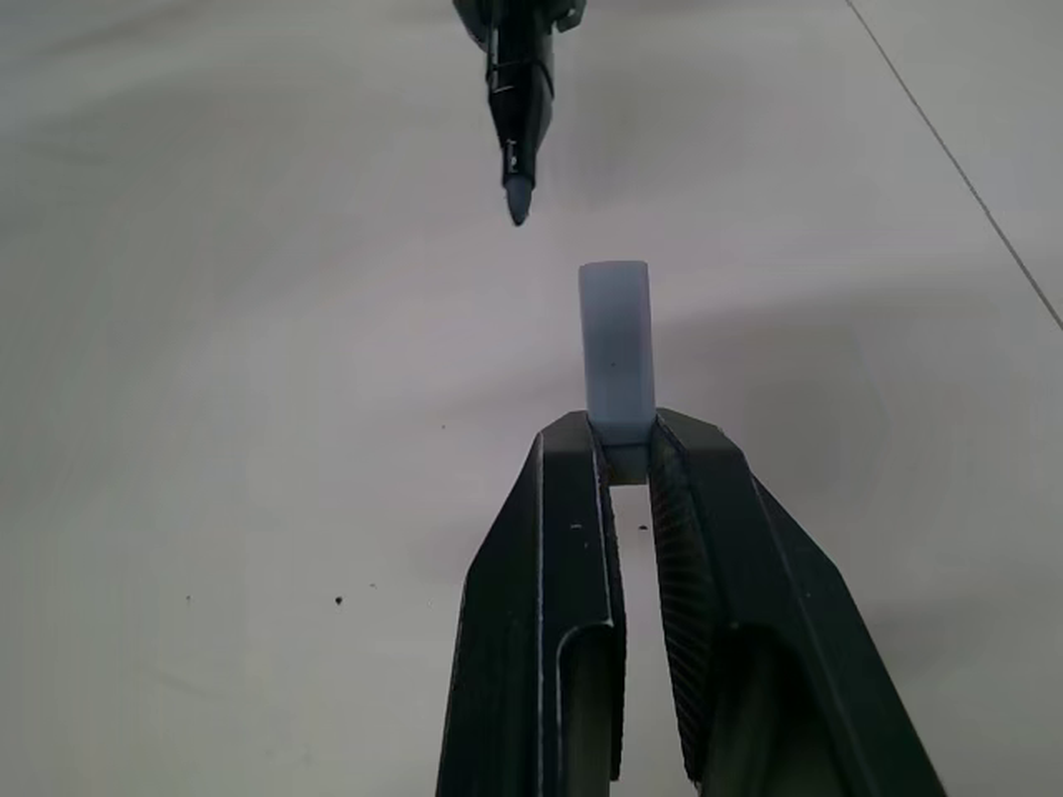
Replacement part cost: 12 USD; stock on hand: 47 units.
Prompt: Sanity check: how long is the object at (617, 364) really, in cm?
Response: 2.7cm

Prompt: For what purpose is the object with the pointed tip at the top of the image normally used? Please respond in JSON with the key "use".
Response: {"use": "writing or drawing"}

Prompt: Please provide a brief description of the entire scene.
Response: A dark two-fingered gripper holds a small, pale rectangular block above a whitish surface. A dark marker-like object with a pointed tip extends downward from the top of the image. The surface bears a few small dark specks, soft shadows and a thin line towards the right.

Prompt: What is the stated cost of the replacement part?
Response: 12 USD

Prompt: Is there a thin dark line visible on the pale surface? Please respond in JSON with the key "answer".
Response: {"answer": "yes"}

